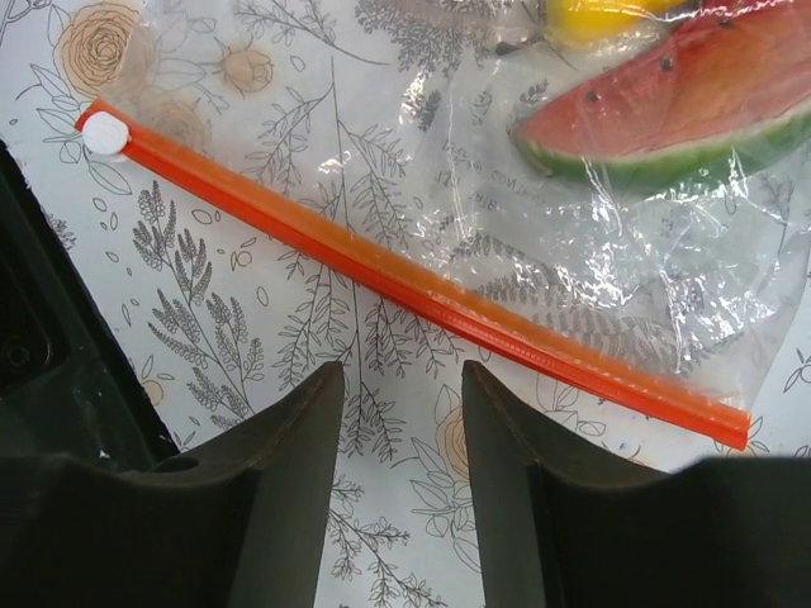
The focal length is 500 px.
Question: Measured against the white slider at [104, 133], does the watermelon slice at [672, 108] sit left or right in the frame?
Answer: Right.

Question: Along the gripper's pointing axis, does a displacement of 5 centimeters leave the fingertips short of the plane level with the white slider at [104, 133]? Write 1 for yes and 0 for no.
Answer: 1

